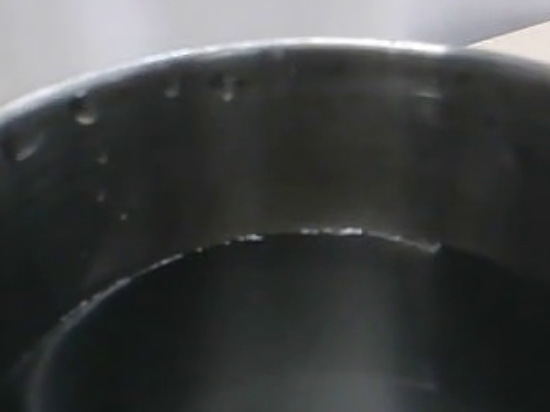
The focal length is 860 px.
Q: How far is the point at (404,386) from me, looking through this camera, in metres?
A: It's roughly 0.134 m from the lens.
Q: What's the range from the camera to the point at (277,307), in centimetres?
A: The camera is 13.7 cm from the point at (277,307).
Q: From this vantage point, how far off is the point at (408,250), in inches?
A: Somewhere near 5.3 in.
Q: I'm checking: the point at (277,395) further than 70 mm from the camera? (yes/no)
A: Yes
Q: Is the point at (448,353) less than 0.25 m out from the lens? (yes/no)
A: Yes
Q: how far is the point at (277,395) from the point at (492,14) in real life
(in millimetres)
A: It comes to 456 mm.
